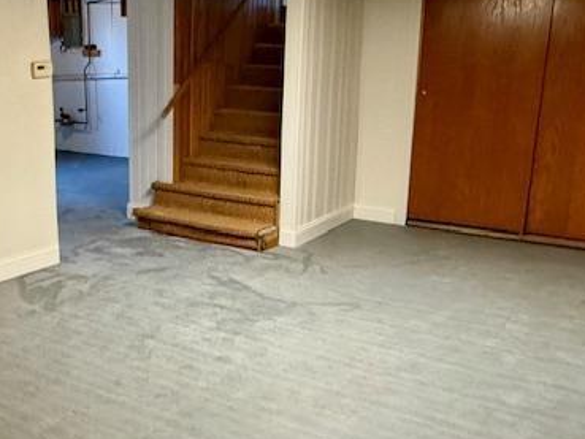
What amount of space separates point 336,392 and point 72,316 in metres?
1.57

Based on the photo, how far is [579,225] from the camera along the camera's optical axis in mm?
5645

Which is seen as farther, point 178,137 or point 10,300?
point 178,137

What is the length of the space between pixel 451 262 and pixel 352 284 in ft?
3.25

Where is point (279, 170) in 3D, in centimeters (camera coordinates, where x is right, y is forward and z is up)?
(-11, 545, 38)

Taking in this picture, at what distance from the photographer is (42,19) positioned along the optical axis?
4.21 m

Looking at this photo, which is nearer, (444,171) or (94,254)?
(94,254)

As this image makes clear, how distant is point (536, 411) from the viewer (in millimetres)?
2964

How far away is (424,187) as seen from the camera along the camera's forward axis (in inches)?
241

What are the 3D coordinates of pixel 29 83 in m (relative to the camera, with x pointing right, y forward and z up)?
(-1.65, 4.20, 0.86)

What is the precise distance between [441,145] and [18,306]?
12.3 feet

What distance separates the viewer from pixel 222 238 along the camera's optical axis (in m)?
5.26

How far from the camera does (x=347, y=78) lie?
5889mm

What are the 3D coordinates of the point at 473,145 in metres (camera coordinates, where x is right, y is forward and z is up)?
(1.46, 5.87, 0.61)

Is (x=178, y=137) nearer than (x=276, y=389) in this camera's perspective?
No

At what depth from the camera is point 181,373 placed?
308 centimetres

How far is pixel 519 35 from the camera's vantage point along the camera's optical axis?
5609mm

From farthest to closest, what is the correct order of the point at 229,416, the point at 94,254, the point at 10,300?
the point at 94,254, the point at 10,300, the point at 229,416

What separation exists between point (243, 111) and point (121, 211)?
1456 mm

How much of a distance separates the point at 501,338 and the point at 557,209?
90.4 inches

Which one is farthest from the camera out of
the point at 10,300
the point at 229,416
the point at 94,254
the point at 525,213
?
the point at 525,213

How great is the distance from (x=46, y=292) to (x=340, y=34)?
312 cm

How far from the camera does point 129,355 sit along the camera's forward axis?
3224 mm
